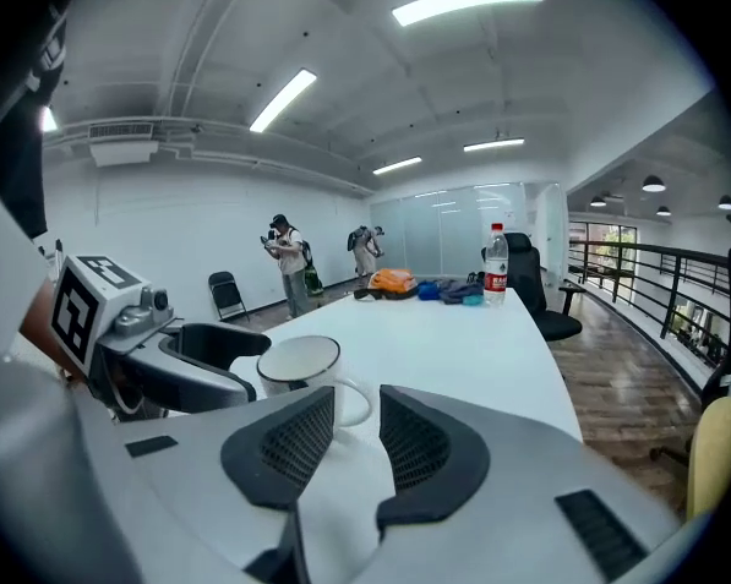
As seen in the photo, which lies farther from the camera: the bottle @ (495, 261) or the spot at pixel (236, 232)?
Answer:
the spot at pixel (236, 232)
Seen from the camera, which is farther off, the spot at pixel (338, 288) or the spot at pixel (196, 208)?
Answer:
the spot at pixel (338, 288)
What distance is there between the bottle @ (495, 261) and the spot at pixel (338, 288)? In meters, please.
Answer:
4.7 meters
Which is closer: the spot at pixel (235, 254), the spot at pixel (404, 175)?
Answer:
the spot at pixel (235, 254)
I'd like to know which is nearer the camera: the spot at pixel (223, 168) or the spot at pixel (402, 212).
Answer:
the spot at pixel (223, 168)
